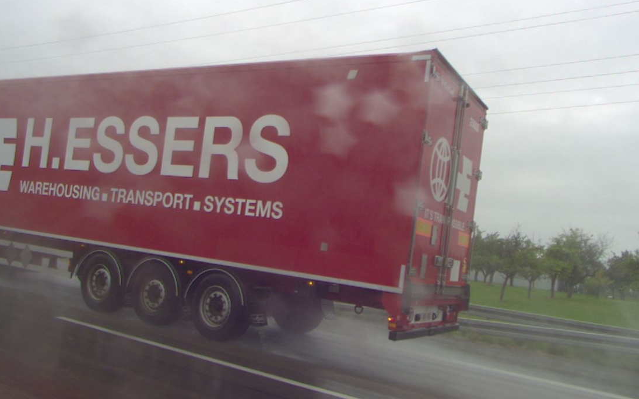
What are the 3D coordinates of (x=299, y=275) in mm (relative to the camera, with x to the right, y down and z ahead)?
(-270, 988, 7678)

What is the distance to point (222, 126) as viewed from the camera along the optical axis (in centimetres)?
877

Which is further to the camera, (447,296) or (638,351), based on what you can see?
(638,351)

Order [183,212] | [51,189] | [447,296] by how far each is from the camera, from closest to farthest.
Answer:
[447,296] < [183,212] < [51,189]

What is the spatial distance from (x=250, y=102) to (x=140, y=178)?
241cm

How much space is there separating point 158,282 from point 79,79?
4.08 meters

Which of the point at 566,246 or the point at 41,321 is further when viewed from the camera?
the point at 566,246

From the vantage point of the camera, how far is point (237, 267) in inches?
324

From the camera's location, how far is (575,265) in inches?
2116

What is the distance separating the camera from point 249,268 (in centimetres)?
810

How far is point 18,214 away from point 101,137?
247 cm

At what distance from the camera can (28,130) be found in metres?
11.3

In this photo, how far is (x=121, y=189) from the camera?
9.68 m

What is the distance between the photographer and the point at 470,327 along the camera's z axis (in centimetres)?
694

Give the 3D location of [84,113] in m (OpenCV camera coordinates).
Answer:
(-4.17, -1.46, 10.42)

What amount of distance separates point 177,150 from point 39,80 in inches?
157

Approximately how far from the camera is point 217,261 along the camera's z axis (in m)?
8.43

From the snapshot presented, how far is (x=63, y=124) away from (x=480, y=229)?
7812mm

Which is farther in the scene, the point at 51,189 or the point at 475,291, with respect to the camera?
the point at 51,189

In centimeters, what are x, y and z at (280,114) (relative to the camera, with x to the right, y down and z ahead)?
(-54, -113, 818)

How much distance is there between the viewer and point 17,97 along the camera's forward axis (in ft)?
38.1

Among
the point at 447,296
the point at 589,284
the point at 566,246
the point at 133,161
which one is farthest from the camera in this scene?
the point at 589,284

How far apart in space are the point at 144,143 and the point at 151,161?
0.35 meters
